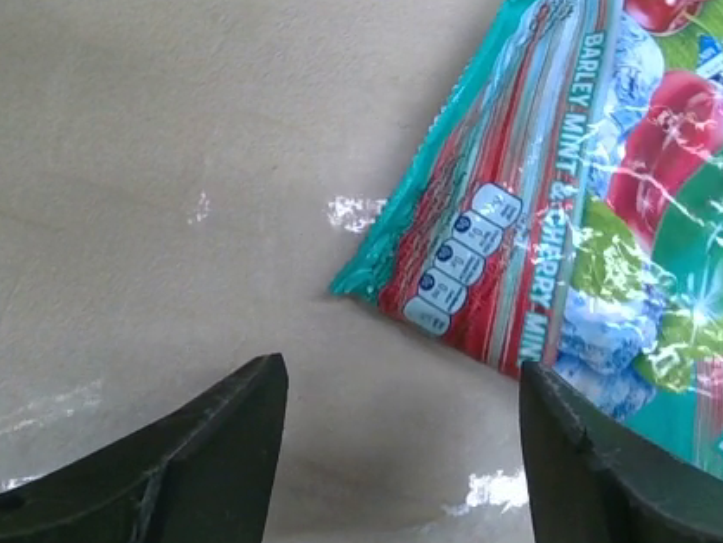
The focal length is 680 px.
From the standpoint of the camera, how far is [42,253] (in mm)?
183

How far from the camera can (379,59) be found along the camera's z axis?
0.19 meters

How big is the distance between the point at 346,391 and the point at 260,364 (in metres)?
0.05

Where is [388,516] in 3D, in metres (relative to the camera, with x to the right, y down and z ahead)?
(0.008, 0.067, 0.183)

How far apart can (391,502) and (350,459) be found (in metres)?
0.02

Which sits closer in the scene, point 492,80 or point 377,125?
point 492,80

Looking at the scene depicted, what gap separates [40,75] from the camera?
0.19 meters

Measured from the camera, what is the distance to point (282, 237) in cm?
18.7

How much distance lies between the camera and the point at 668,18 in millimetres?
157

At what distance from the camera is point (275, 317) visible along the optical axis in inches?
7.30

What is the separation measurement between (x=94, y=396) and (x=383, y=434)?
75 mm

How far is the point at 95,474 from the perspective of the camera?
0.293 ft

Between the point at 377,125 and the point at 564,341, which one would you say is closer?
the point at 564,341

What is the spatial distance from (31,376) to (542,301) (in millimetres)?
130

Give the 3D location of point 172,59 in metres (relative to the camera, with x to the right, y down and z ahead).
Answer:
(-0.051, -0.057, 0.188)

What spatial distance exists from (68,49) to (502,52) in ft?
0.38

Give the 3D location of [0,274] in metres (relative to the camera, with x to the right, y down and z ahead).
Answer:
(-0.091, 0.001, 0.182)

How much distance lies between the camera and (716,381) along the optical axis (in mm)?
155

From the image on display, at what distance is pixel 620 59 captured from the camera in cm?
15.6

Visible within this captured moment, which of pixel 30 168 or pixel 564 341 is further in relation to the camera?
pixel 30 168

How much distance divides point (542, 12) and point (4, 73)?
13.9 centimetres
